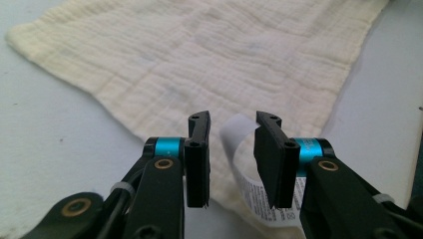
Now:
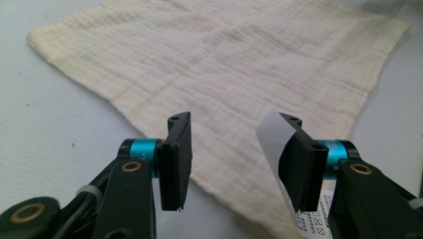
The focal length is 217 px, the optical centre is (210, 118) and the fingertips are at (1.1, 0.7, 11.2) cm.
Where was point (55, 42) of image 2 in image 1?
[34, 39]
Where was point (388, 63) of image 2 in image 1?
[372, 32]
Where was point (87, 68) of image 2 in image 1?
[67, 62]
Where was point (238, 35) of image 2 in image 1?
[217, 13]
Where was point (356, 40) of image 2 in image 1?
[338, 11]
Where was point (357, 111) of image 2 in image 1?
[339, 86]
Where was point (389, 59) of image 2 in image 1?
[373, 28]
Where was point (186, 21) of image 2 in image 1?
[165, 4]
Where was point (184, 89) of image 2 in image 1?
[164, 74]
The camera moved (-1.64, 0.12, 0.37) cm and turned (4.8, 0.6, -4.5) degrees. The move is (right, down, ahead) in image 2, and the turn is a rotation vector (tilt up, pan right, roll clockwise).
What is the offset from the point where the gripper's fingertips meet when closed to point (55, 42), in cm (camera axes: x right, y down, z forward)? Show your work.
Same point in image 1: (34, 39)
Lens distortion: small
Without the rotation = (34, 39) rotated by (-4.8, -0.6, 4.5) degrees = (41, 45)
Disparity in x = 41 - 55 = -14 px
Pixels from centre = 41 - 210 = -169 px
Depth = (focal length × move right - pixels from centre × move ahead) / disparity = (217 × (-1.64) - (-169) × 0.37) / (-14) = (-355.88 - (-62.53)) / (-14) = -293.35 / (-14) = 21.0 cm
Right of the camera ≈ -15.2 cm
Down from the camera ≈ -7.5 cm
Offset = (right, down, depth) - fingertips = (-15.2, -7.5, 21.0) - (1.1, 0.7, 11.2) = (-16.3, -8.2, 9.8) cm
Would closing now pinch that exact spot? no
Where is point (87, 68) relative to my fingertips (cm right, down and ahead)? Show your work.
Same point in image 1: (67, 62)
Lens distortion: small
Without the rotation = (67, 62) rotated by (-4.8, -0.6, 4.5) degrees = (71, 70)
Disparity in x = 71 - 87 = -16 px
Pixels from centre = 71 - 210 = -139 px
Depth = (focal length × move right - pixels from centre × move ahead) / disparity = (217 × (-1.64) - (-139) × 0.37) / (-16) = (-355.88 - (-51.43)) / (-16) = -304.45 / (-16) = 19.0 cm
Right of the camera ≈ -10.9 cm
Down from the camera ≈ -4.5 cm
Offset = (right, down, depth) - fingertips = (-10.9, -4.5, 19.0) - (1.1, 0.7, 11.2) = (-12.0, -5.2, 7.8) cm
Would closing now pinch that exact spot? no
